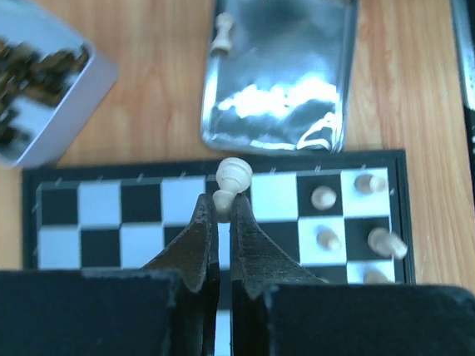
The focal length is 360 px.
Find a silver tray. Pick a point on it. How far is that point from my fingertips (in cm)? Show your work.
Where the fingertips would meet: at (226, 202), depth ~ 14.9 cm
Silver tray: at (278, 81), depth ~ 31.1 cm
Ahead = object depth - fingertip depth = 31.1 - 14.9 = 16.2 cm
Right of the fingertips ~ 4.3 cm
Down from the fingertips ~ -8.5 cm
Distance = sqrt(ahead**2 + right**2 + down**2) = sqrt(16.2**2 + 4.3**2 + (-8.5)**2) = 18.8 cm
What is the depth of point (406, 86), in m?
0.30
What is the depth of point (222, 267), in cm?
8.1
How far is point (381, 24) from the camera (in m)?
0.31
